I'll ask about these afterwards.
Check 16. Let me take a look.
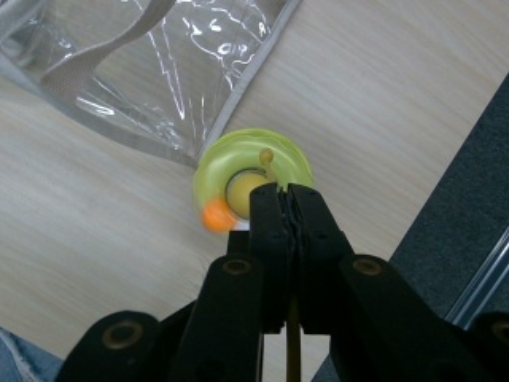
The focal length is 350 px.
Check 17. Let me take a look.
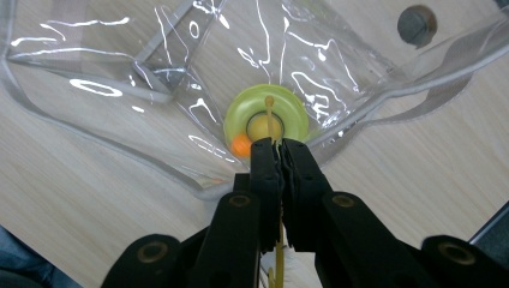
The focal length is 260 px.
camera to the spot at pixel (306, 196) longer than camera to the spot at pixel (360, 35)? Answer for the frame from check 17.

no

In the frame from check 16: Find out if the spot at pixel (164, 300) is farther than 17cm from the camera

yes

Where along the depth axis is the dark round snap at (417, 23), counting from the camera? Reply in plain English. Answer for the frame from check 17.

The distance from the camera to the dark round snap at (417, 23) comes out to 31.3cm.

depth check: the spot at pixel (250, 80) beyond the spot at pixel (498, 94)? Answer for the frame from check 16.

no

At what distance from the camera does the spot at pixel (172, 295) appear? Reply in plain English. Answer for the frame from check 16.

The camera sees the spot at pixel (172, 295) at a depth of 35.7cm.

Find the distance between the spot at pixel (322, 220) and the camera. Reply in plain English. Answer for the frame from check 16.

The distance from the camera to the spot at pixel (322, 220) comes out to 9.0cm.

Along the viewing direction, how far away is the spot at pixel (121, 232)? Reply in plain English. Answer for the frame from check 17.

The spot at pixel (121, 232) is at a depth of 32.1cm.

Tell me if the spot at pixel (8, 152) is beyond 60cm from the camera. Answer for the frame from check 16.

no

